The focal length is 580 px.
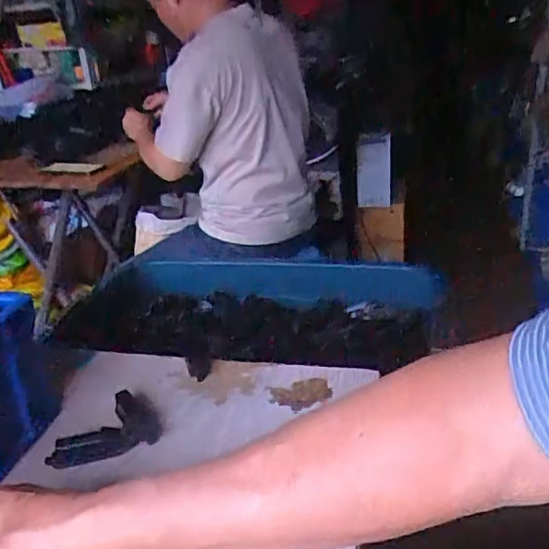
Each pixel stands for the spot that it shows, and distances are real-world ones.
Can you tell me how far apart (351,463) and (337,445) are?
11 millimetres

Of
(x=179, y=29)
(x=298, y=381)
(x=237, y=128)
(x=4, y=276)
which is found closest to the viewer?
(x=298, y=381)

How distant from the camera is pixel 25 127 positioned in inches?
100.49

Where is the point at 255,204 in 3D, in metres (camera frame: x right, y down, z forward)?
(-0.048, -0.178, 1.470)

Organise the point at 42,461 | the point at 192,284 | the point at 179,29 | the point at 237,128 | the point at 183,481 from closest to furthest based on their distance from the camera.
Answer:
the point at 183,481, the point at 42,461, the point at 192,284, the point at 237,128, the point at 179,29

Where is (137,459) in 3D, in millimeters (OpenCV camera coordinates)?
(-116, 156, 488)

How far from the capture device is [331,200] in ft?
7.627

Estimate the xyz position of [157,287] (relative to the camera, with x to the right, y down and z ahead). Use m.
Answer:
(-0.203, 0.023, 1.003)

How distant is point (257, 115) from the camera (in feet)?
4.617

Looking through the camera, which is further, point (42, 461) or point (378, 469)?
point (42, 461)

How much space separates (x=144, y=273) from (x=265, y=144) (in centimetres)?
54.9

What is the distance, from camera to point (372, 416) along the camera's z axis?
304mm

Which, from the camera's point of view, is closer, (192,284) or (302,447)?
(302,447)

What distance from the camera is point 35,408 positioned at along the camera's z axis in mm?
556

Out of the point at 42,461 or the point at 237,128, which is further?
the point at 237,128

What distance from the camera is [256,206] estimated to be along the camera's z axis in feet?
4.830

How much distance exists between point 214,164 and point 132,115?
327 millimetres

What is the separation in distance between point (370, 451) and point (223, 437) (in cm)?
23.8

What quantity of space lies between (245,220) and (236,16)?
579 mm

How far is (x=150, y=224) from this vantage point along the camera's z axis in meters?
1.713

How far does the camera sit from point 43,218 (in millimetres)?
2427

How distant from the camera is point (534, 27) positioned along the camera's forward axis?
1755mm

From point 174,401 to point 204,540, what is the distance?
25.8 cm
